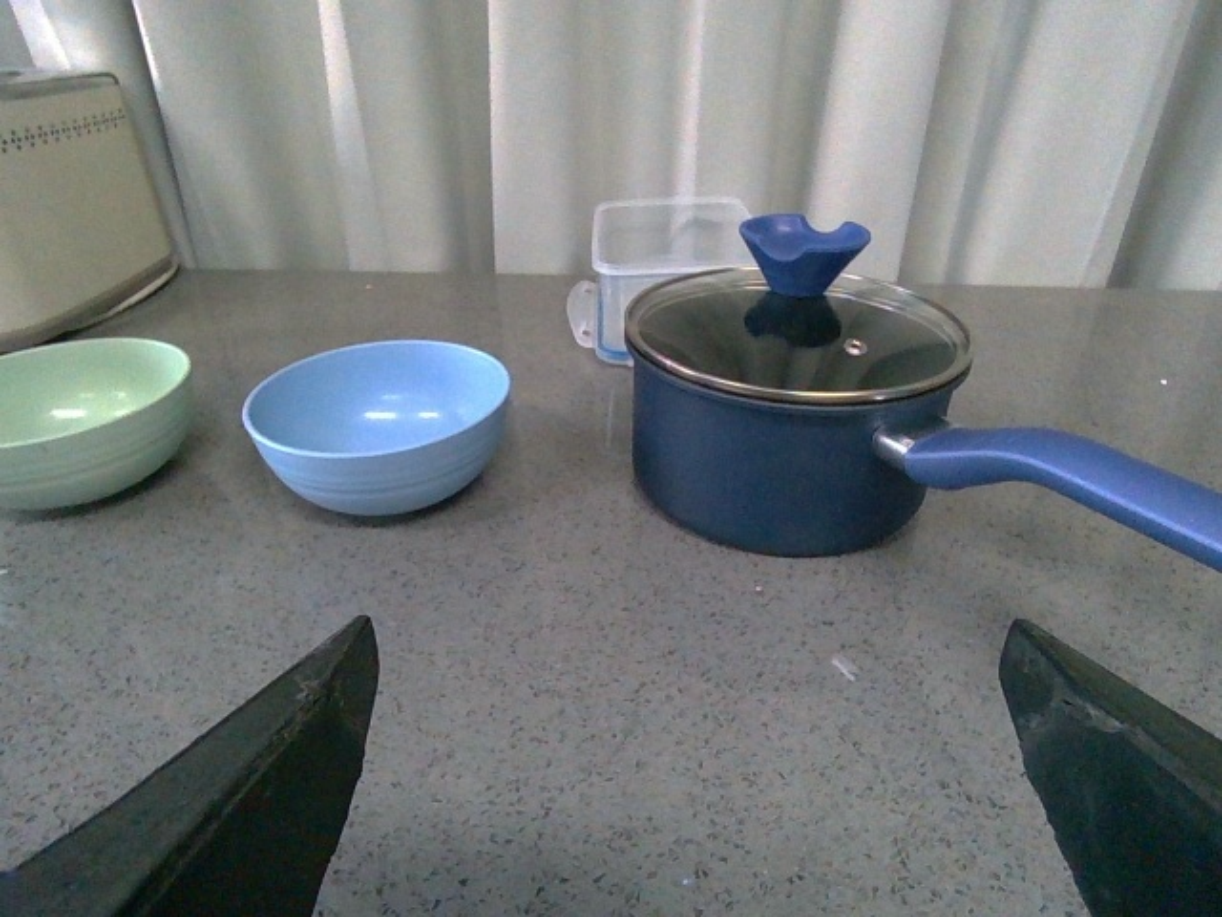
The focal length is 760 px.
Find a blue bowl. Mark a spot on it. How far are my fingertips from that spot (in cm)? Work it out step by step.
Where the fingertips would meet: pixel (671, 638), depth ≈ 10.0 cm
Blue bowl: pixel (379, 428), depth ≈ 44.8 cm
Ahead = object depth - fingertip depth = 44.8 - 10.0 = 34.8 cm
Right of the fingertips ≈ -14.5 cm
Down from the fingertips ≈ -4.5 cm
Straight-line distance = sqrt(ahead^2 + right^2 + down^2) = sqrt(34.8^2 + (-14.5)^2 + (-4.5)^2) = 38.0 cm
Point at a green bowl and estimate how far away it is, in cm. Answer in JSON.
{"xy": [79, 405], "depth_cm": 45.6}
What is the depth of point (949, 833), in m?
0.243
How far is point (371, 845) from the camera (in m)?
0.241
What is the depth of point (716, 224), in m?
0.715
